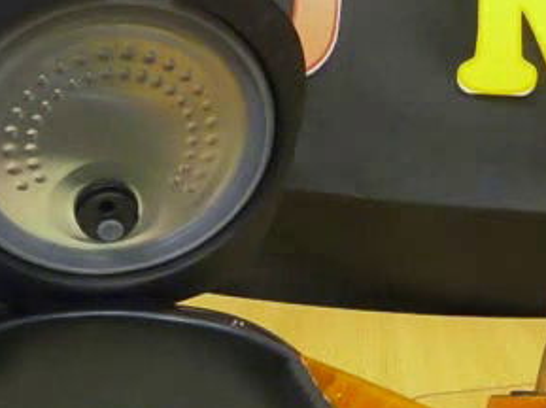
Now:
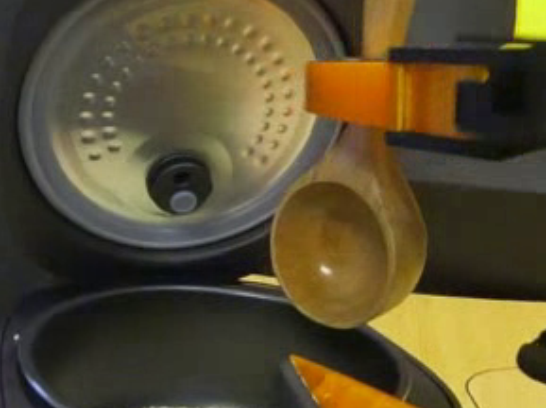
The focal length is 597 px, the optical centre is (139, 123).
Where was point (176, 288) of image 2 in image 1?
[104, 313]
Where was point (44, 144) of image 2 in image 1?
out of view
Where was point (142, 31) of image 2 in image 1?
[59, 65]
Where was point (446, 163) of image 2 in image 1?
[407, 181]
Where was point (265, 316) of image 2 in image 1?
[199, 341]
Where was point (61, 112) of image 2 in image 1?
out of view
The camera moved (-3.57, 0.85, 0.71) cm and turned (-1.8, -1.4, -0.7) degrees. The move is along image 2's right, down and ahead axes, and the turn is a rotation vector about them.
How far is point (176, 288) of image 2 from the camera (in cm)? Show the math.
In image 1: (104, 313)
Lens distortion: too large to triangulate
Depth by eye ≈ 37.1 cm
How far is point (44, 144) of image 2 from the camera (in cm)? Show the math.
In image 1: out of view, so can't triangulate
Depth by eye ≈ 31.9 cm
